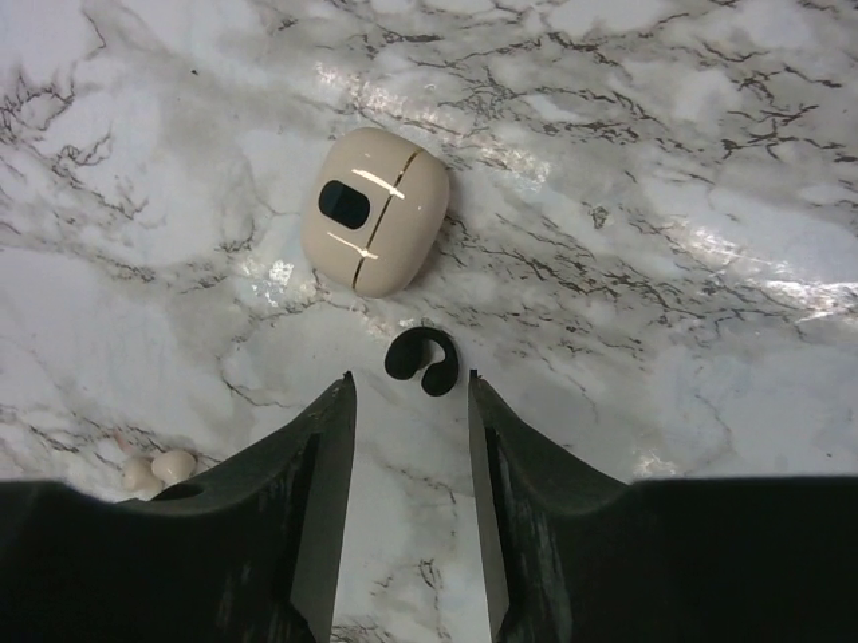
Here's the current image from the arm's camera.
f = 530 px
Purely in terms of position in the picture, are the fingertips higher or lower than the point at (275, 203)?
lower

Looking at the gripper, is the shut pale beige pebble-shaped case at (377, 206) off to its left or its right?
left

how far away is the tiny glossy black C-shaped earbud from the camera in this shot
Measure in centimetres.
19.6 centimeters

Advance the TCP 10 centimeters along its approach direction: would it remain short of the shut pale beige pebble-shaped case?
no

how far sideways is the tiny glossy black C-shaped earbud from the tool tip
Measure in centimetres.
0.3 centimeters right

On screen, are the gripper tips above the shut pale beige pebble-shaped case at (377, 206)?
no

